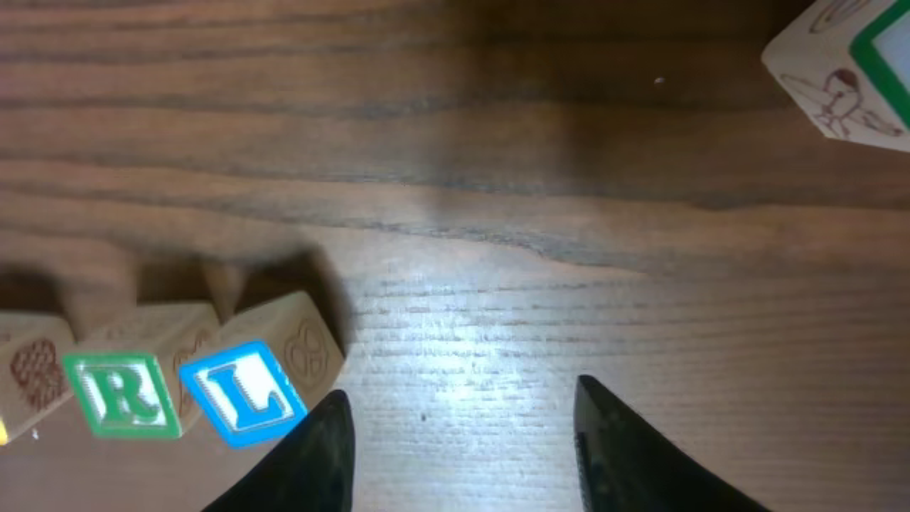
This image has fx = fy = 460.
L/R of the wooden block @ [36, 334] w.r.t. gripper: left
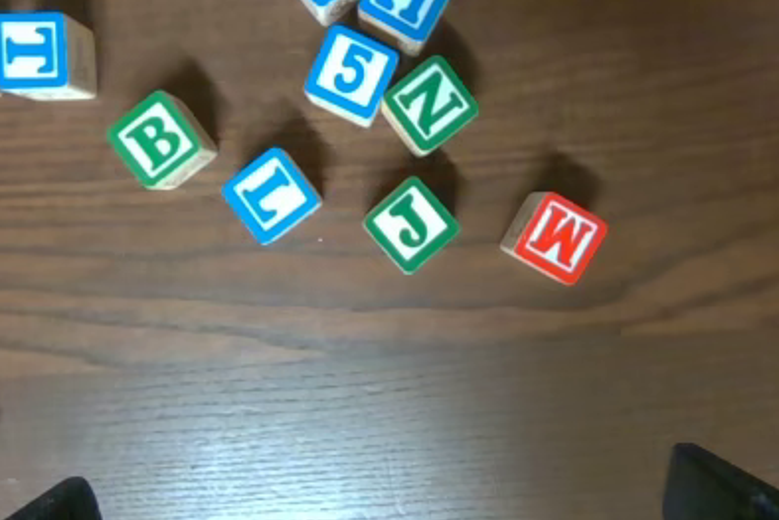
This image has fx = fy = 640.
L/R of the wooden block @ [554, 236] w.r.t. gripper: right
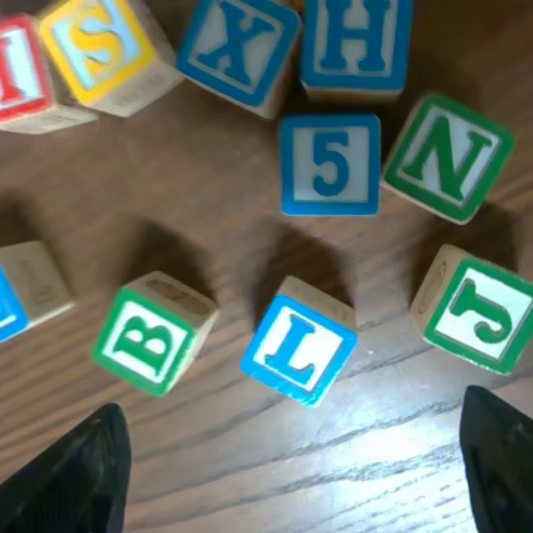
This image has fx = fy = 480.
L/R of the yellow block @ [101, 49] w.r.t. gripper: left
